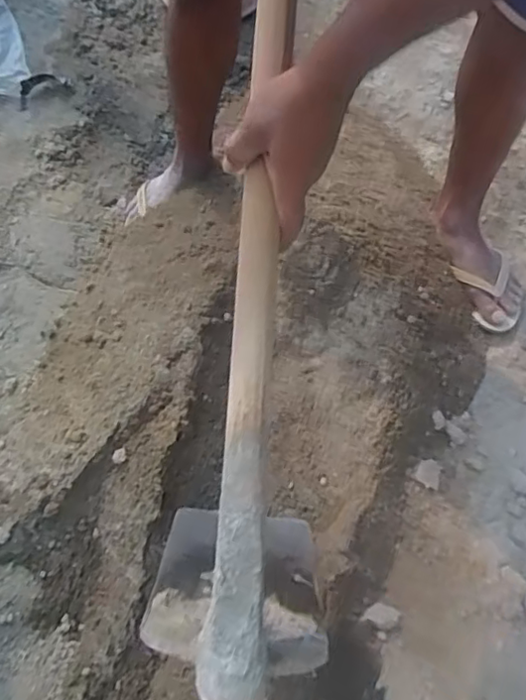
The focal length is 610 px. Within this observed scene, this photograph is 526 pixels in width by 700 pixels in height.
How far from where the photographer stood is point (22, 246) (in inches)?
42.07

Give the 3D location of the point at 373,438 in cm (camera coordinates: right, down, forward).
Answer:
(15.0, 12.0, 84.6)

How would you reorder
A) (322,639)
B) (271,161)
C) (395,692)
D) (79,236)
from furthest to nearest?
(79,236)
(395,692)
(322,639)
(271,161)

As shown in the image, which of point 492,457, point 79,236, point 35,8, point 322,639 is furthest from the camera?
point 35,8

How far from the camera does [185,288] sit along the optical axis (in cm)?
91.9

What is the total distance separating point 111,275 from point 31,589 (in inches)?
20.02

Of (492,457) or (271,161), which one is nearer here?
(271,161)

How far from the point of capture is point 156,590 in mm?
620

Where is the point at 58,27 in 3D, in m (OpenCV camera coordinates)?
(-0.436, -0.688, 1.238)

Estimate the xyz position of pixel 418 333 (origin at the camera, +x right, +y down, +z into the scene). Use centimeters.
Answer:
(23.7, -2.6, 94.3)

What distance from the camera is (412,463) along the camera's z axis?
2.863 feet

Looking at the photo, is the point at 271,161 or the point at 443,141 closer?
the point at 271,161

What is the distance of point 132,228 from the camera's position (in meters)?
1.091

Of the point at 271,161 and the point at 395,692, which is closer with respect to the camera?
the point at 271,161

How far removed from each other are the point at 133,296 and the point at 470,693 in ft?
2.304

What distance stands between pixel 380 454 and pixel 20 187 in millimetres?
810

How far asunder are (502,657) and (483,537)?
5.59 inches

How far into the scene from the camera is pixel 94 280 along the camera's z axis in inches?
41.51

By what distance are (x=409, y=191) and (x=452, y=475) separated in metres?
0.516

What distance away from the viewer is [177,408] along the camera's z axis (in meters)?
0.867

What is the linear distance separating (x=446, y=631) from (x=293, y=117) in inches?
25.87

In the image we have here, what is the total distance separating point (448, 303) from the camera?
1005 millimetres

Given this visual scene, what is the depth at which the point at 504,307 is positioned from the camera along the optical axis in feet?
3.324
